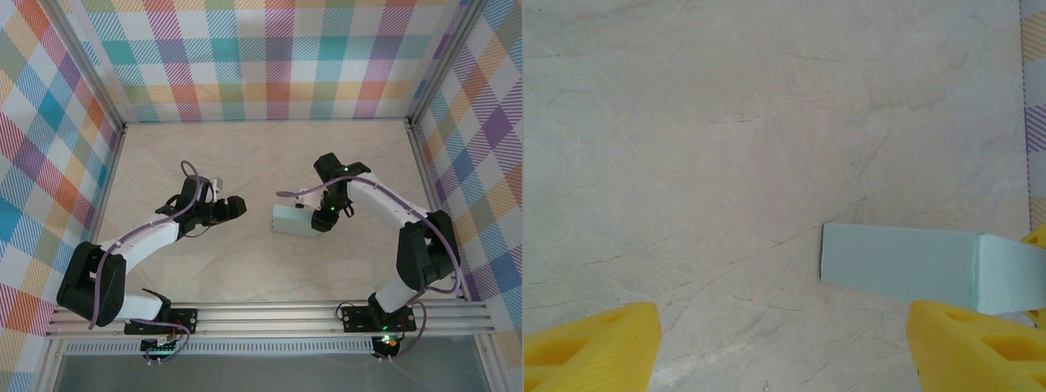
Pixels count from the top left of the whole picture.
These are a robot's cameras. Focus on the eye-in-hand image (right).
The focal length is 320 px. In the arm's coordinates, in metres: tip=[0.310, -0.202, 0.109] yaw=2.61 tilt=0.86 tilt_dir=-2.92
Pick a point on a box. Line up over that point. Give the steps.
Box: pixel (899, 263)
Going straight down, the gripper lands at: (665, 279)
Error right in the image ~ 0.111 m
Error up in the image ~ 0.005 m
Image right, in the arm's axes = (cos(yaw), sin(yaw)) = (cos(2.61), sin(2.61)) = (-0.862, 0.507)
Image up, in the arm's axes = (-sin(yaw), cos(yaw)) = (-0.507, -0.862)
Move = error right * image right + error up * image up = 0.111 * (-0.862, 0.507) + 0.005 * (-0.507, -0.862) = (-0.098, 0.052) m
Goal = tip + move = (0.310, -0.202) + (-0.098, 0.052) = (0.212, -0.150) m
Length of the move = sqrt((-0.098)**2 + 0.052**2) = 0.111 m
Already lined up (within 0.02 m)? 0.111 >= 0.02, so no
